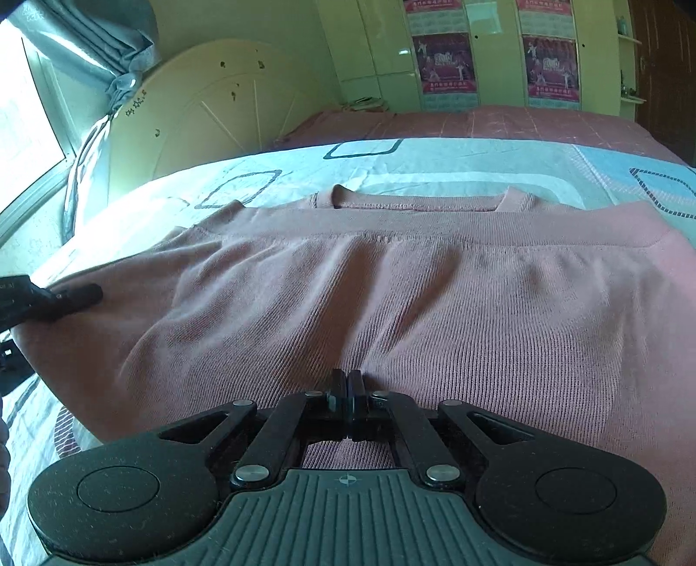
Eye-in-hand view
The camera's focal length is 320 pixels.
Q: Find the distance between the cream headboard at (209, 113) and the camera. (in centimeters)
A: 105.9 cm
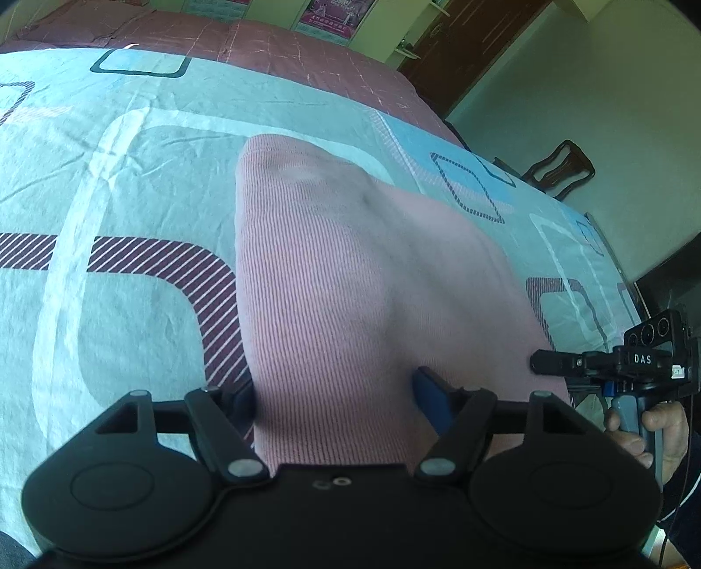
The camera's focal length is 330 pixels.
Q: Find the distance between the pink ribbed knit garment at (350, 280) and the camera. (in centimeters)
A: 15.4 cm
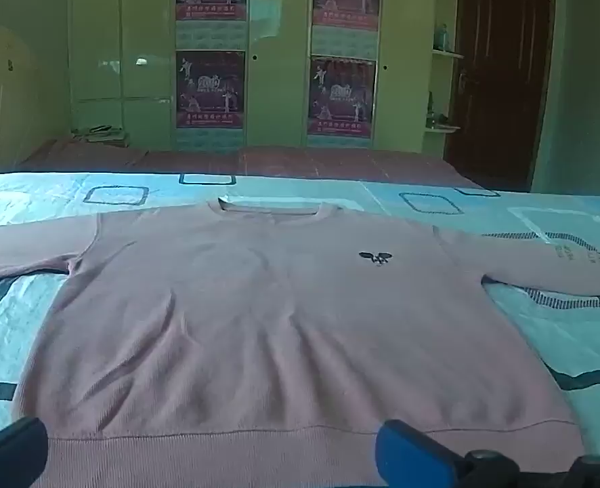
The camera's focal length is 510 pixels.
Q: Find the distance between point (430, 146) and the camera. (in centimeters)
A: 331.6 cm
